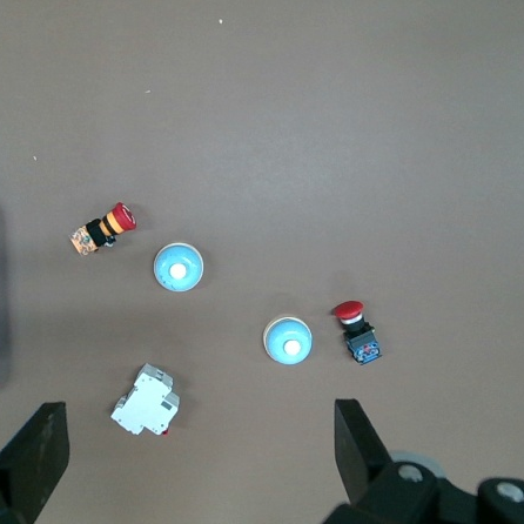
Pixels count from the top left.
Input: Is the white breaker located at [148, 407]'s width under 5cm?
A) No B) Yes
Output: A
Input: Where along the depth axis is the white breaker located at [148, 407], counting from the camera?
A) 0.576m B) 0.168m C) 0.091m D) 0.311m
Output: A
